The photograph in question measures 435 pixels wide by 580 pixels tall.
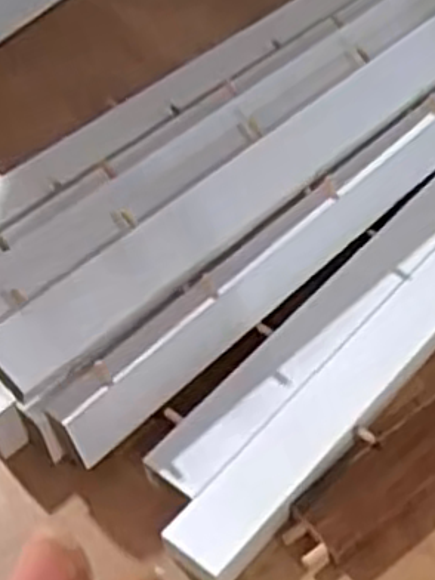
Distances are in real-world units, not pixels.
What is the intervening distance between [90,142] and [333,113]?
0.728 feet

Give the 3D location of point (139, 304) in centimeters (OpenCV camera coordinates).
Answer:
(-5.3, 1.0, 67.9)

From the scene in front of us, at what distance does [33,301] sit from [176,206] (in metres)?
0.128

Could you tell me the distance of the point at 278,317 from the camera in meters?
0.728

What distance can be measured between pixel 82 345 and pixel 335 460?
0.185 metres

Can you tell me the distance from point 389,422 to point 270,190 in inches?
7.88

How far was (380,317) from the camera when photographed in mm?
712

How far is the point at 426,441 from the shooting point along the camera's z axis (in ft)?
2.125

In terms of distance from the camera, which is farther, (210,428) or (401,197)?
(401,197)

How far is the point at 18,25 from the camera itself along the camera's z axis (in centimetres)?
103.5

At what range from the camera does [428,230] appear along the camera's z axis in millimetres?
771

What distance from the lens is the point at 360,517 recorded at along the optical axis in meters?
0.618

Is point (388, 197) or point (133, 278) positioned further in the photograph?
point (388, 197)

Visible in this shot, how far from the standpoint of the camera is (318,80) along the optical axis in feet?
2.613

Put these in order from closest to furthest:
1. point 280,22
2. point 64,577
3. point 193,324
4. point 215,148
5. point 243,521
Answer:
1. point 64,577
2. point 243,521
3. point 193,324
4. point 215,148
5. point 280,22

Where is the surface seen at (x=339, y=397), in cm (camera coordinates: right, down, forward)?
(8.5, 7.5, 67.1)

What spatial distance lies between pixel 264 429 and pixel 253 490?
0.149 ft

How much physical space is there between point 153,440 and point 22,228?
20.2cm

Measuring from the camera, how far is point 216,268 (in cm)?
70.7

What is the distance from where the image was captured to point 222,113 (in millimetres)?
777

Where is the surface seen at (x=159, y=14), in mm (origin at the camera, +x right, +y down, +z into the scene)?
(-63, -303, 1074)

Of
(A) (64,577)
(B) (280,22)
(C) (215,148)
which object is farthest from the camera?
(B) (280,22)

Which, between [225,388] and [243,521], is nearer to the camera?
[243,521]
